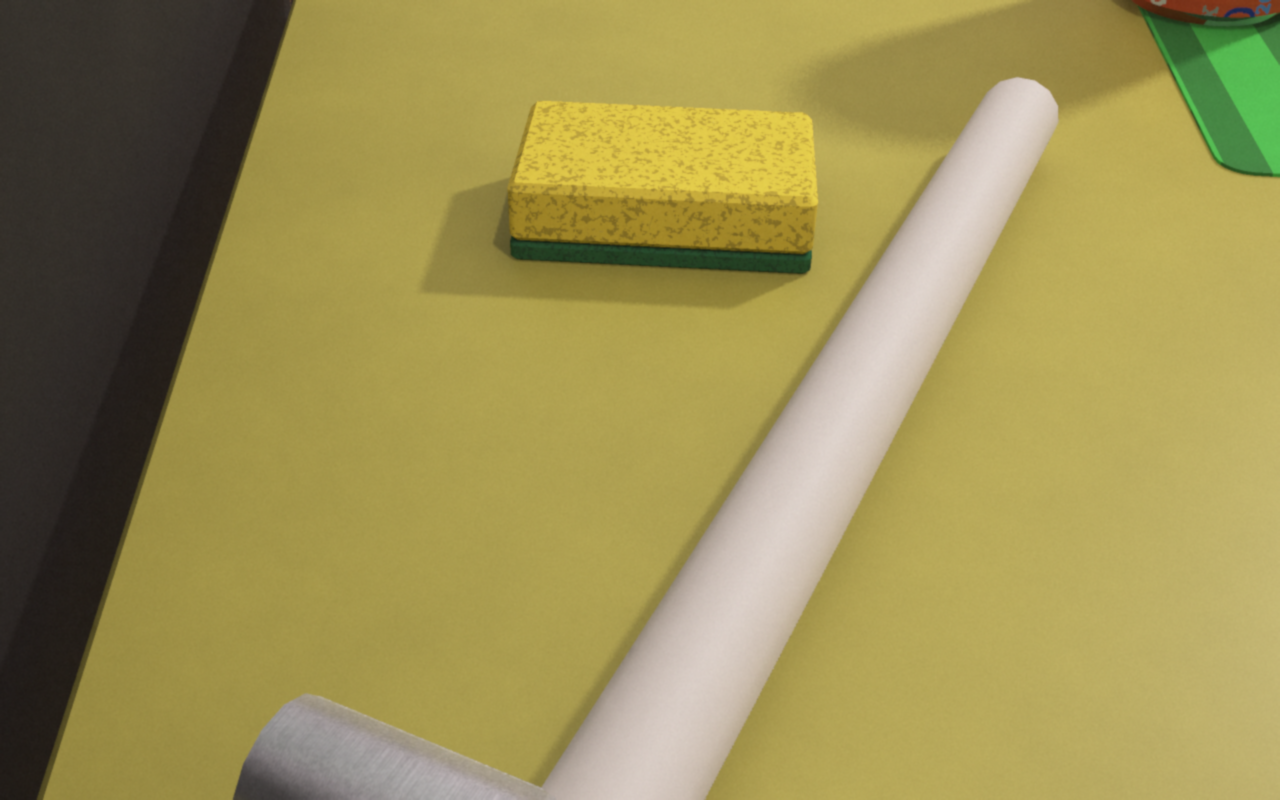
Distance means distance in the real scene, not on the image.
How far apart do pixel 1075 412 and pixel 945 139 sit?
5.78 inches

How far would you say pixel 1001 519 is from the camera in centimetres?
31.1

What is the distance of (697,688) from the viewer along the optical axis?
23.9 cm

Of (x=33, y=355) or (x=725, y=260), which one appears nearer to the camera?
(x=33, y=355)

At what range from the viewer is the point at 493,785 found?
0.22m

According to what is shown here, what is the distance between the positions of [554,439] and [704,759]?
0.11 m

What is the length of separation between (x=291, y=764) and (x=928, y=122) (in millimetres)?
327

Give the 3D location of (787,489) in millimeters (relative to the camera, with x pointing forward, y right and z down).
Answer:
(279, 30, 18)

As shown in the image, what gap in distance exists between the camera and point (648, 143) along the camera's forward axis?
0.40 meters

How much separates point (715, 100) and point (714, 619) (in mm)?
270

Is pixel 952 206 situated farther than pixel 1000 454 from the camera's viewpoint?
Yes

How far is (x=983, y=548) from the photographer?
304 millimetres

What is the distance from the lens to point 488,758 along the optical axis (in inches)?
10.11

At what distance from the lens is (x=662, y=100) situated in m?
0.48

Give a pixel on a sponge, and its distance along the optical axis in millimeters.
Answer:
(664,187), 380 millimeters

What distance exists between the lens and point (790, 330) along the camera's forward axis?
36.9 cm

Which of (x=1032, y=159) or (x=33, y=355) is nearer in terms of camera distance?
(x=33, y=355)

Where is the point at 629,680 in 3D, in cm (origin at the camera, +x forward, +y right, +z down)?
(24.1, -0.2, 4.9)
